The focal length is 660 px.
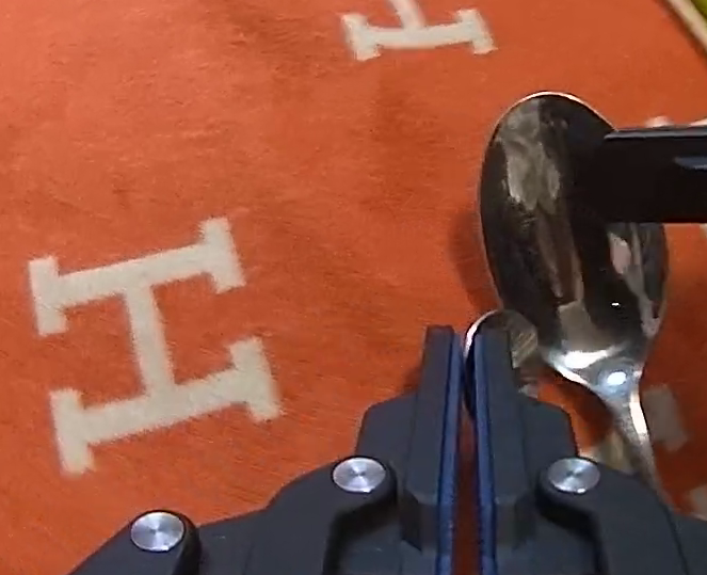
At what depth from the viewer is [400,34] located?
0.17 m

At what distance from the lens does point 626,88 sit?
18.4 centimetres

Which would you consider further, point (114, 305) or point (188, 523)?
point (114, 305)

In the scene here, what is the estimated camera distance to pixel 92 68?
0.15m

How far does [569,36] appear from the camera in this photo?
18.7cm

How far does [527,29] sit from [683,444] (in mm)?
129

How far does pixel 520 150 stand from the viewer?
0.13m

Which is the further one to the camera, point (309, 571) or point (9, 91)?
point (9, 91)

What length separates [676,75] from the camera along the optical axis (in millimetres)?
192

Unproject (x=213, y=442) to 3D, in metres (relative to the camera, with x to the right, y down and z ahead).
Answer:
(-0.028, 0.031, 0.125)

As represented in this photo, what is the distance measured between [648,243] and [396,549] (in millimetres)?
96

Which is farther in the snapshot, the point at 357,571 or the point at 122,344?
the point at 122,344

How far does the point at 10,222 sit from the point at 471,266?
106 millimetres

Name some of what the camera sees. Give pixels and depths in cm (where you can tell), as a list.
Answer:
- large spoon (573, 232): 13.5 cm
- small spoon (504, 332)

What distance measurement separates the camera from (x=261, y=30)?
0.532 feet

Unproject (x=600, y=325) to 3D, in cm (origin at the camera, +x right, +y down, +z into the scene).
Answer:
(5.5, 1.0, 14.1)

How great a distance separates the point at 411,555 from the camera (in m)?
0.08

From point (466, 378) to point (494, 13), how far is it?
0.400ft
